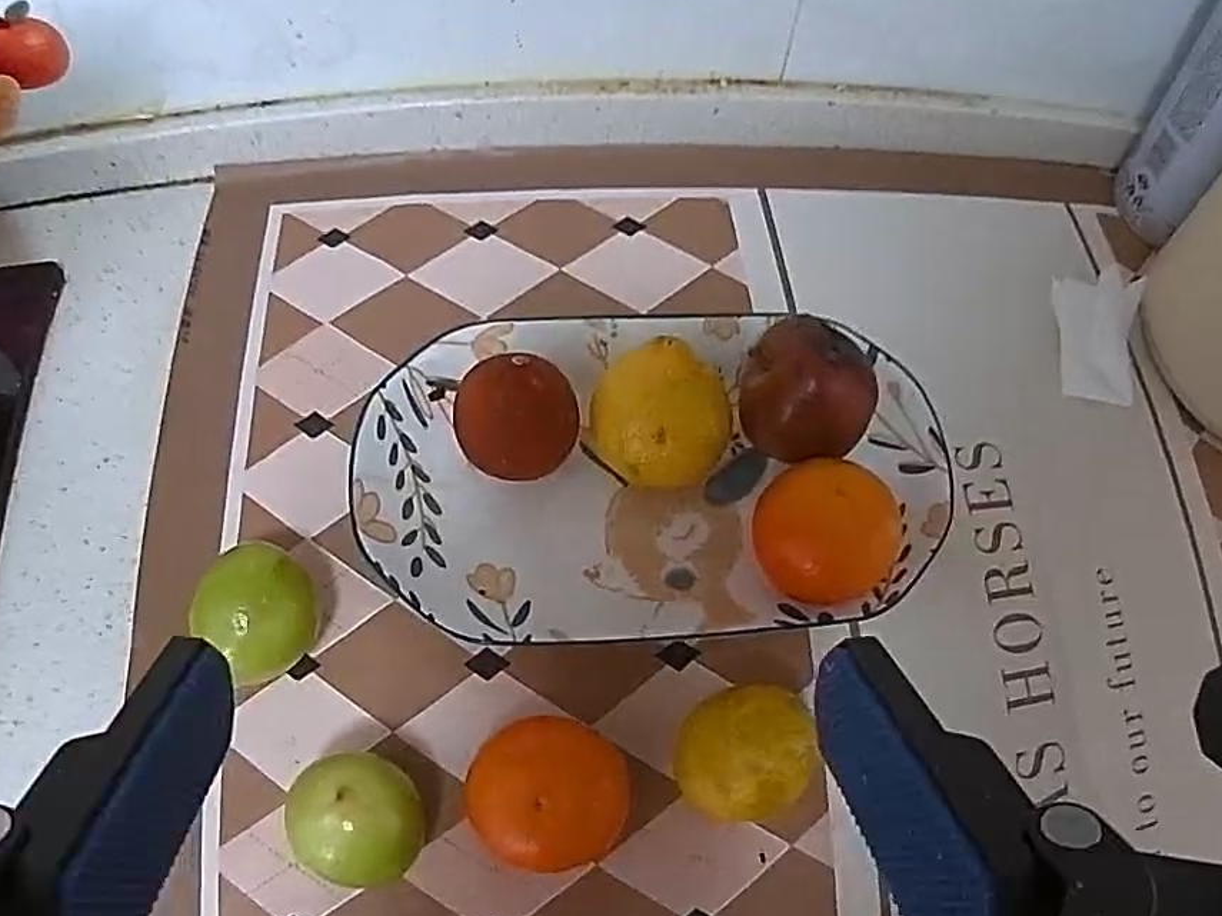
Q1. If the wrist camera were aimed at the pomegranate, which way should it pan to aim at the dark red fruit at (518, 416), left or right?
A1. left

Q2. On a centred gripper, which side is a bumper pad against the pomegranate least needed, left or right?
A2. left

